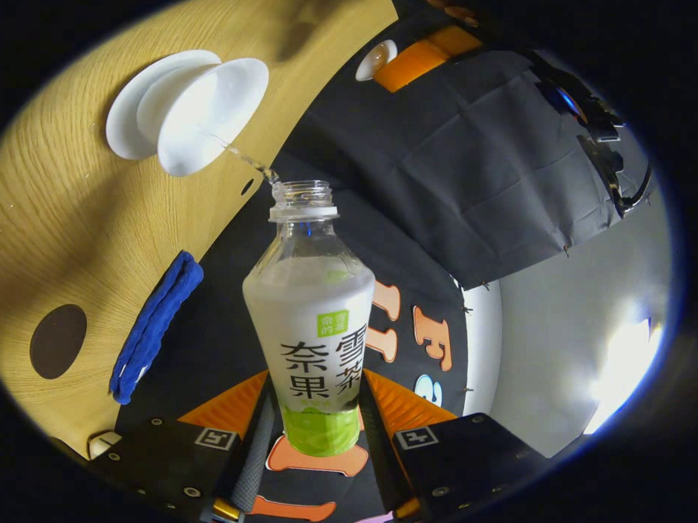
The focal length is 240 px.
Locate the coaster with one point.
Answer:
(58, 340)

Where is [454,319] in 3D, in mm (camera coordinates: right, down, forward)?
(583, 348, 1176)

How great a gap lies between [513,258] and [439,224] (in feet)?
2.134

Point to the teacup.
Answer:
(209, 112)

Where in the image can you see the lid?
[377,58]

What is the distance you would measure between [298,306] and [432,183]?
1020 millimetres

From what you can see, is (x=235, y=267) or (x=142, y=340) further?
(x=235, y=267)

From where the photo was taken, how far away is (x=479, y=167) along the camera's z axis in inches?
33.34

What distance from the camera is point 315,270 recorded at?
8.3 cm

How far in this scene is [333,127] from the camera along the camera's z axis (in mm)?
783

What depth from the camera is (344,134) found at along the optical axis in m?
0.803

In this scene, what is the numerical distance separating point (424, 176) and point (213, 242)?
2.768 ft

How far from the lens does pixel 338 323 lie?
82 millimetres

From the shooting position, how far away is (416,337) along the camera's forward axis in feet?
2.851

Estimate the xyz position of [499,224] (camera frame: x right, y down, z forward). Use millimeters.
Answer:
(795, -219, 1051)

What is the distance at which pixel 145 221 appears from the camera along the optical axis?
168 mm

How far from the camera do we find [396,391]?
104mm

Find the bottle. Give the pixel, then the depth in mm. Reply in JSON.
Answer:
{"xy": [312, 320], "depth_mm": 78}

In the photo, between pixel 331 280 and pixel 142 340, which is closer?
pixel 331 280

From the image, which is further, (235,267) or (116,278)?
(235,267)

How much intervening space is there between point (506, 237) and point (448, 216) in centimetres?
43.0
